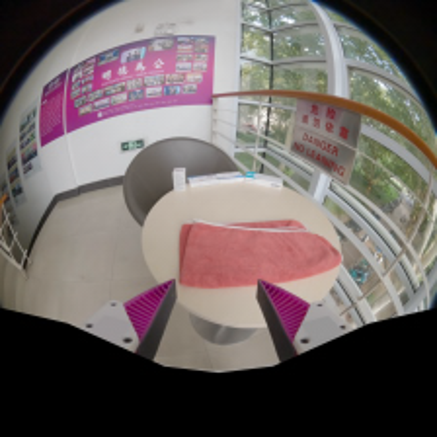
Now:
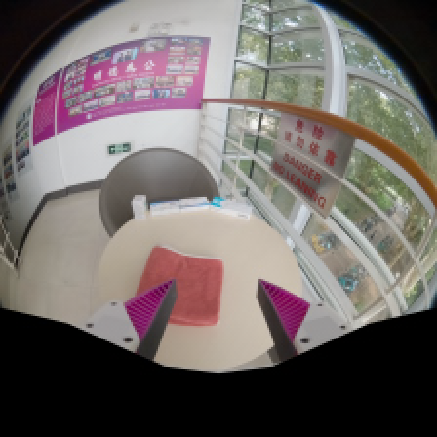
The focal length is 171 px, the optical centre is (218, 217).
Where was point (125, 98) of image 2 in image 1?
[137, 96]
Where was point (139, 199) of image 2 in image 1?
[180, 171]
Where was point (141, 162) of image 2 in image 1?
[163, 151]
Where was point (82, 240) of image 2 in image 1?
[100, 235]
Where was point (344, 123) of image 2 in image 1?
[353, 105]
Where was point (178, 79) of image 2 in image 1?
[188, 76]
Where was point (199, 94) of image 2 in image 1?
[210, 90]
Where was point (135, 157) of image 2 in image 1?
[155, 146]
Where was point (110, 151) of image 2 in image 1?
[123, 147]
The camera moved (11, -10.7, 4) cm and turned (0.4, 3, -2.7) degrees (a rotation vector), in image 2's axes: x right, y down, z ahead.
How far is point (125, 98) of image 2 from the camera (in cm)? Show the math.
Same point in image 1: (137, 96)
Lens distortion: too large to triangulate
Depth by eye ≈ 149.5 cm
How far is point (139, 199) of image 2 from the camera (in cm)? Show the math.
Same point in image 1: (180, 171)
Lens distortion: too large to triangulate
Depth by eye ≈ 53.8 cm
